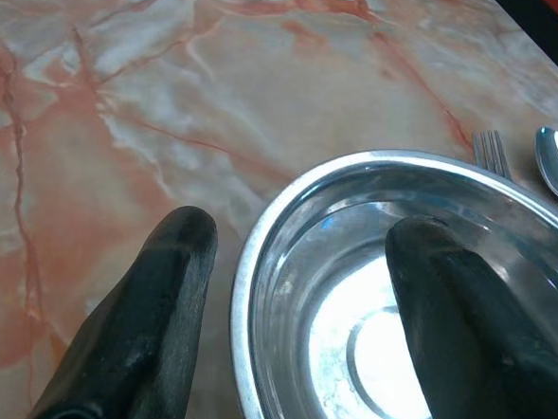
1. Can you tell how far the bowl seen at column 349, row 271 is from the camera (mm)?
161
2. Can you tell how far the surface at column 140, row 178 is from the camera (mm)?
186
3. Can you tell how far the surface at column 135, row 62 is from the camera (mm)?
240
4. Can you tell how far the surface at column 4, row 86 is from the camera (mm)?
208
5. Can you tell how far the surface at column 264, row 258 is from the camera (mm)?
122
6. Can you tell how far the surface at column 549, row 146 is from the camera (mm)?
232
